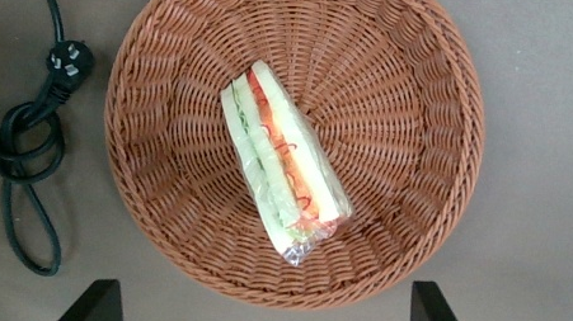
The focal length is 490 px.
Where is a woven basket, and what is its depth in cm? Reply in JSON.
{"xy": [370, 57], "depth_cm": 40.2}
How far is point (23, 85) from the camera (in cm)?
44.0
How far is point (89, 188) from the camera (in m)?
0.457
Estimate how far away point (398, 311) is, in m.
0.463
